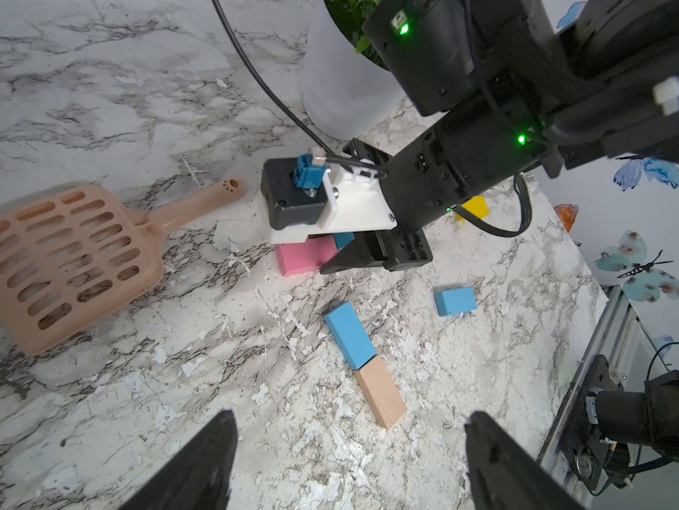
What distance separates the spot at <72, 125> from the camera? Around 0.253 metres.
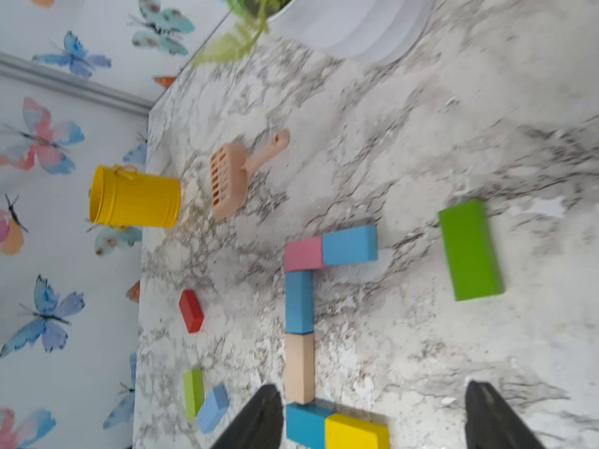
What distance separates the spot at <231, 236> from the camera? Around 0.495 metres.
